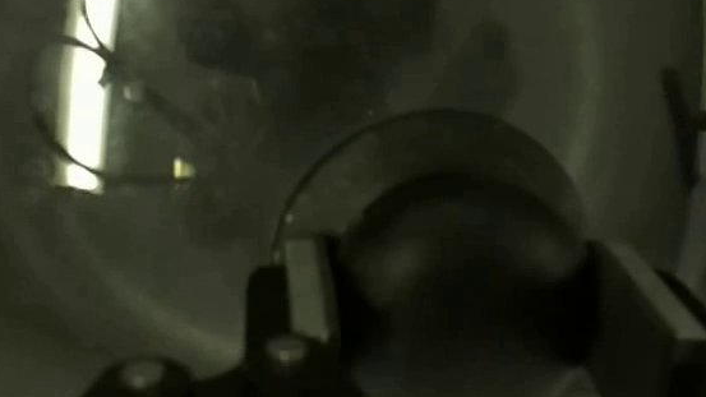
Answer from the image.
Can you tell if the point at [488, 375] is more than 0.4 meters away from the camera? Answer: Nope.
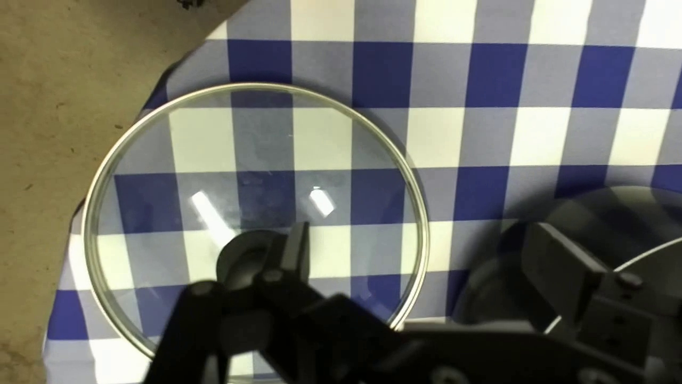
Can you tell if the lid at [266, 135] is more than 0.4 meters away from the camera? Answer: Nope.
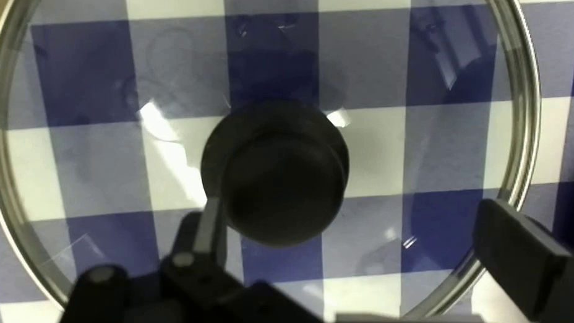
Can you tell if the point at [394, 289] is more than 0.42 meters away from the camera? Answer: Nope.
